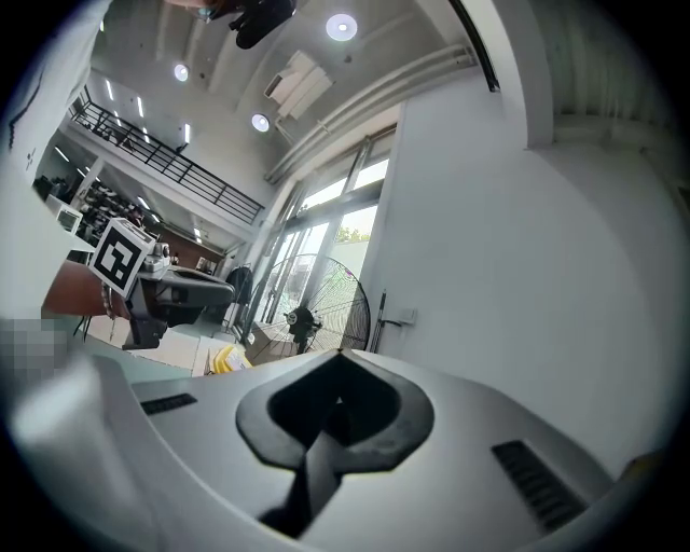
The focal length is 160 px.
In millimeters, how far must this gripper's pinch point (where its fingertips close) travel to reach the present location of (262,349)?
1437

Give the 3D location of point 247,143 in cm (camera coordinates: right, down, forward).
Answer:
(-346.2, -465.3, 455.8)

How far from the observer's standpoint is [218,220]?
429.6 centimetres

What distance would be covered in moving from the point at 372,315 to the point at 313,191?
3.784 metres

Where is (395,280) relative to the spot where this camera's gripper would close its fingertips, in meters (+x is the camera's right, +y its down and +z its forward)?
(0.324, 0.008, 0.833)

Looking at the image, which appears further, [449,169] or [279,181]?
[279,181]

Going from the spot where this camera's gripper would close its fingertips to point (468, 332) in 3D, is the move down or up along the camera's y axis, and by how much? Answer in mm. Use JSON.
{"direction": "down", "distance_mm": 220}

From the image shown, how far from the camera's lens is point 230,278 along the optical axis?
3148mm

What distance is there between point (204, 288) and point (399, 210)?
1.228 metres

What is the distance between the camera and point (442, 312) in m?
0.696

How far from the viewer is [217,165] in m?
4.073

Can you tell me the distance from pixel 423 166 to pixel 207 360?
2421 millimetres

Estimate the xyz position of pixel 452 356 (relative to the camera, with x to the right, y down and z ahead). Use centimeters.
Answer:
(48.9, 38.0, 58.9)

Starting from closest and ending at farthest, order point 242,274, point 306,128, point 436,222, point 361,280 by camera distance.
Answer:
point 436,222 → point 361,280 → point 242,274 → point 306,128

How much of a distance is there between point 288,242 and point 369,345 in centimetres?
304.2

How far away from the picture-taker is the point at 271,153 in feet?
16.917

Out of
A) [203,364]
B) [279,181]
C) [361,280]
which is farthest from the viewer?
[279,181]

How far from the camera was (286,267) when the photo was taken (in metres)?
2.673

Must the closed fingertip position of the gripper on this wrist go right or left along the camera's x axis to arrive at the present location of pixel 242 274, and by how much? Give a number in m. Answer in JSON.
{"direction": "left", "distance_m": 2.100}

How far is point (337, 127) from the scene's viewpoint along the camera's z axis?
10.537ft

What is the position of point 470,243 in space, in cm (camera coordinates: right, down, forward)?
(67.2, -14.4, 71.3)

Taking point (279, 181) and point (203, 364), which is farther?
point (279, 181)

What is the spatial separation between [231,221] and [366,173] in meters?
4.448

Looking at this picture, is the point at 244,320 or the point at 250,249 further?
the point at 250,249

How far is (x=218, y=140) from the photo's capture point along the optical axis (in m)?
3.887

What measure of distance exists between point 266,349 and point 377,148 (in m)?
3.655

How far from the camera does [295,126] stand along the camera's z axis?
3889 millimetres
